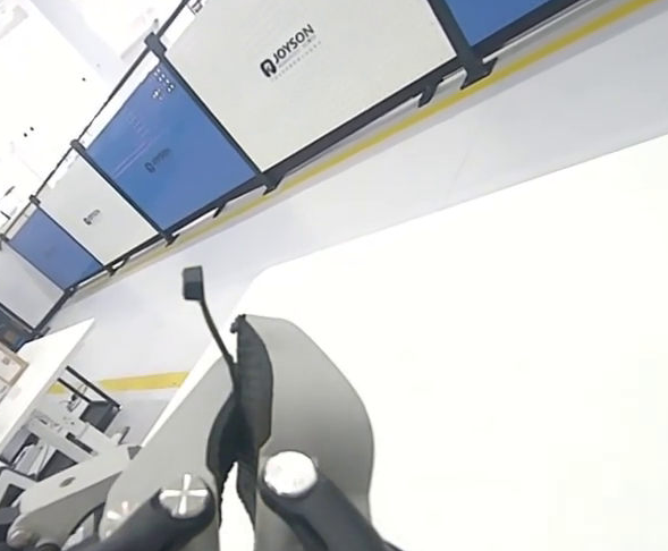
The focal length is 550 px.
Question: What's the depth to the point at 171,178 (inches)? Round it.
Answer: Around 135 inches.

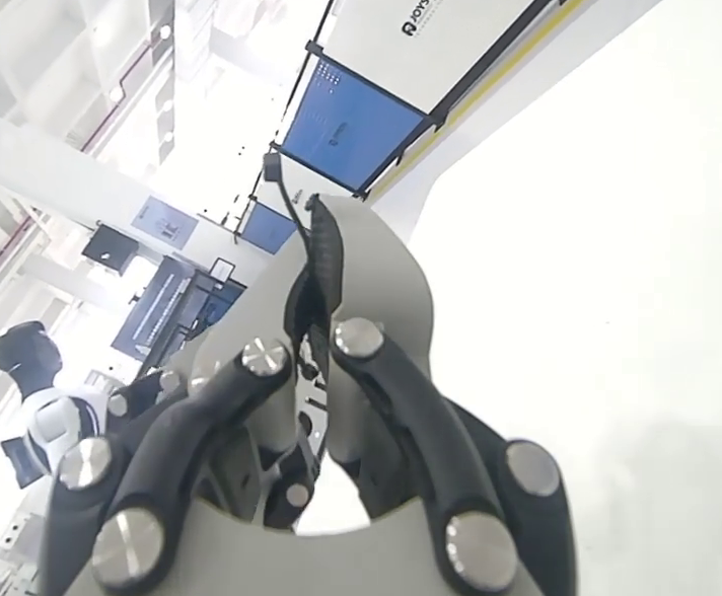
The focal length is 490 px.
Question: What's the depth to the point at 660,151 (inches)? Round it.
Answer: Around 12 inches.

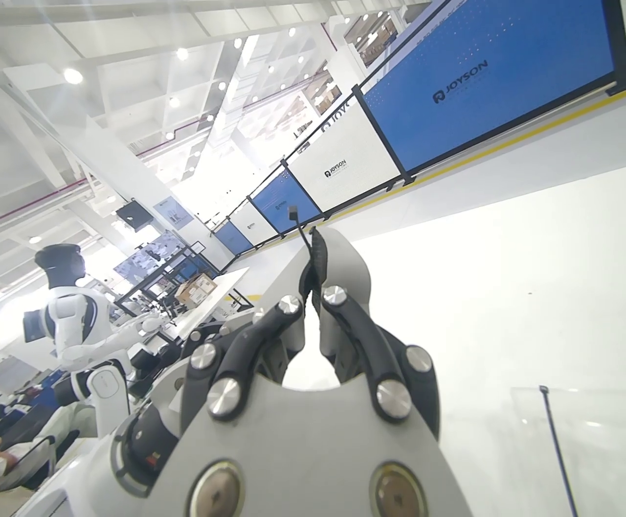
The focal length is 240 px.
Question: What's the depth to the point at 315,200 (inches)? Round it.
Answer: Around 124 inches.

